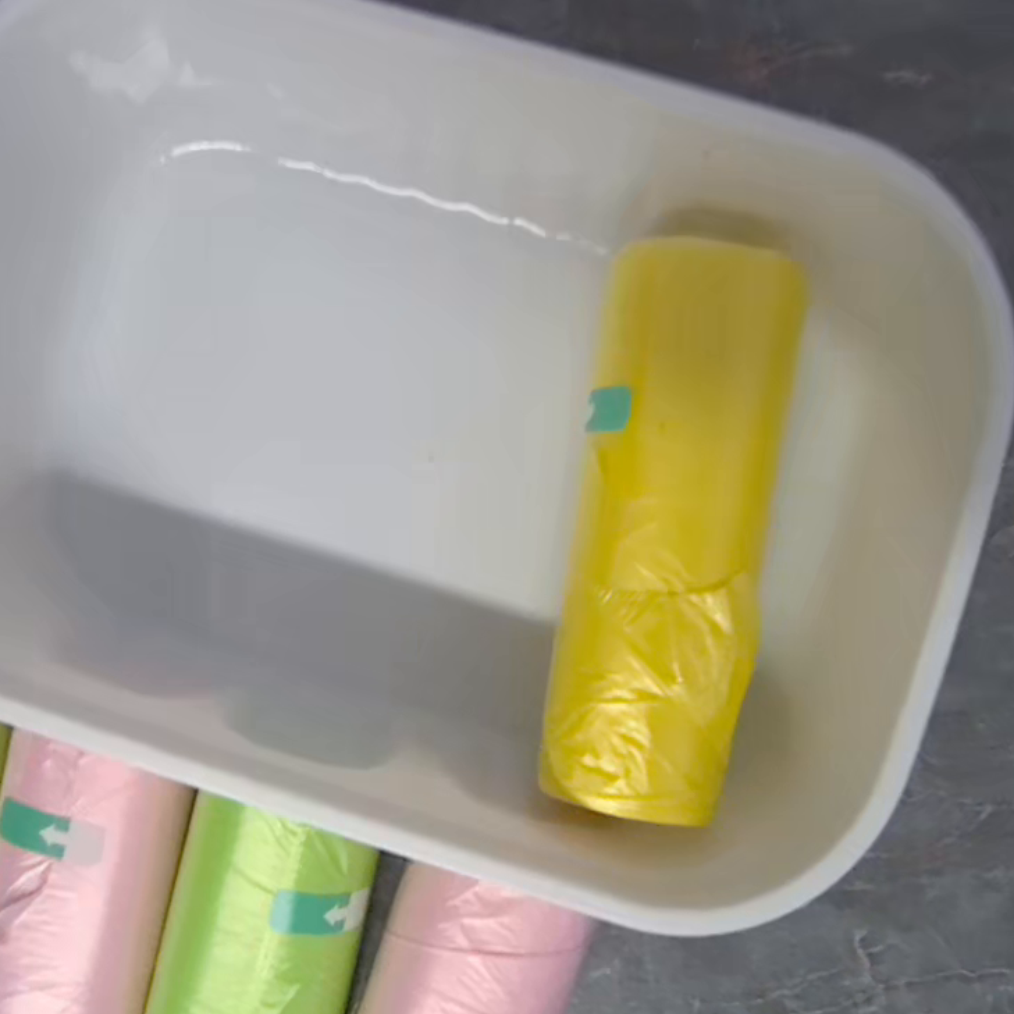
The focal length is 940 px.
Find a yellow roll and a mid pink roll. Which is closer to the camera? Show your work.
Yellow roll: pixel (669, 583), depth ≈ 21.7 cm
Mid pink roll: pixel (39, 1002), depth ≈ 24.1 cm
Compare the depths: 21.7 < 24.1
Closer: yellow roll
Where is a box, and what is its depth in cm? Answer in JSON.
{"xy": [27, 134], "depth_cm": 23.5}
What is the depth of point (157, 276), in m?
0.274
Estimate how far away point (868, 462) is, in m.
0.254
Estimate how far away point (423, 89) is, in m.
0.221
